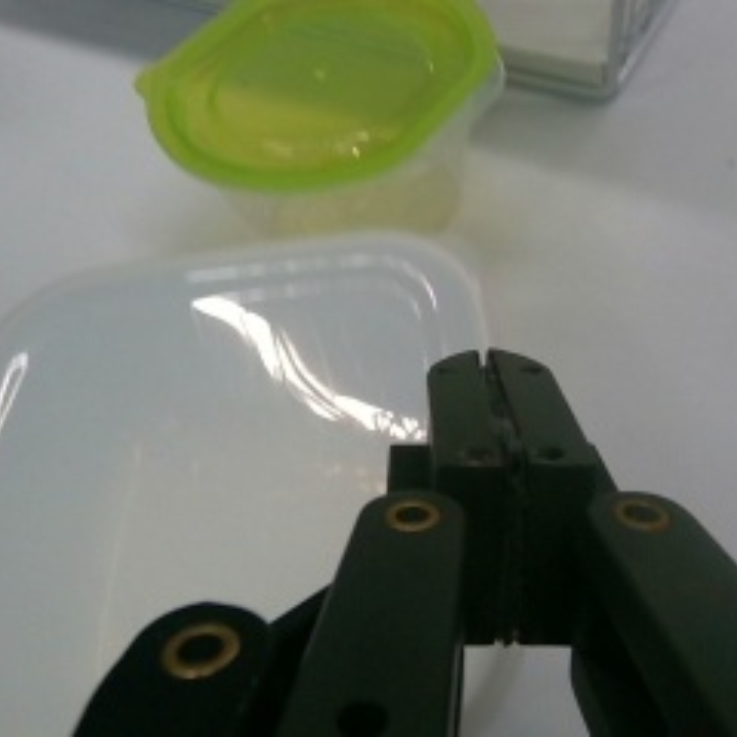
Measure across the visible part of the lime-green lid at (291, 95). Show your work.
Actual size ≈ 10.1 cm
Edges: (142, 95), (471, 95)
Size in pixels = 471 - 142 = 329 px
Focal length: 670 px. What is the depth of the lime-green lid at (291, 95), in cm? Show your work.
Depth = focal length · actual size / size in pixels = 670 · 10.1 / 329 = 20.6 cm
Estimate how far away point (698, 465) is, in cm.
18.7
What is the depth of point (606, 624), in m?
0.068
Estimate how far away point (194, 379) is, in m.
0.217
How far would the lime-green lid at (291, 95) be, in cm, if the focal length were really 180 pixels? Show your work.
Depth = focal length · actual size / size in pixels = 180 · 10.1 / 329 = 5.5 cm
